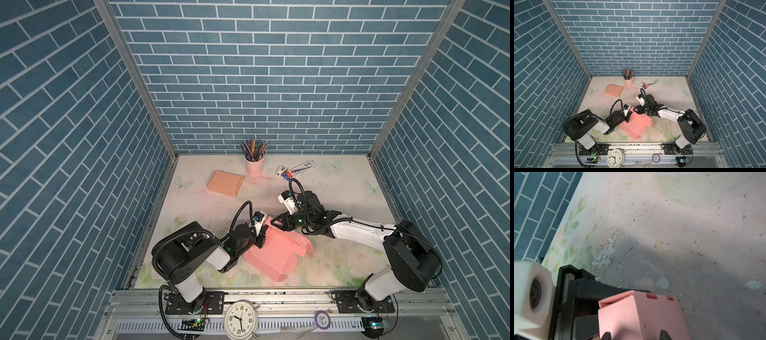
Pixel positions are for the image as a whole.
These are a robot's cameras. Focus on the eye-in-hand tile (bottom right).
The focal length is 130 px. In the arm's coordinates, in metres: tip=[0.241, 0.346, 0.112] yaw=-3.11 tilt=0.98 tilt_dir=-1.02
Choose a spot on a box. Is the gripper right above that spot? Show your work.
Box: at (625, 316)
Where the gripper would land: (632, 338)
Error right in the image ≈ -0.003 m
Error up in the image ≈ 0.013 m
Image right, in the arm's axes = (cos(yaw), sin(yaw)) = (cos(-3.11), sin(-3.11)) = (-1.000, -0.032)
Image up, in the arm's axes = (-sin(yaw), cos(yaw)) = (0.032, -1.000)
Move = error right × image right + error up × image up = -0.003 × (-1.000, -0.032) + 0.013 × (0.032, -1.000) = (0.003, -0.013) m
Goal = tip + move = (0.241, 0.346) + (0.003, -0.013) = (0.244, 0.333) m
Distance to move = √(0.003² + (-0.013)²) = 0.013 m
Lined up (within 0.02 m)? 0.013 < 0.02, so yes
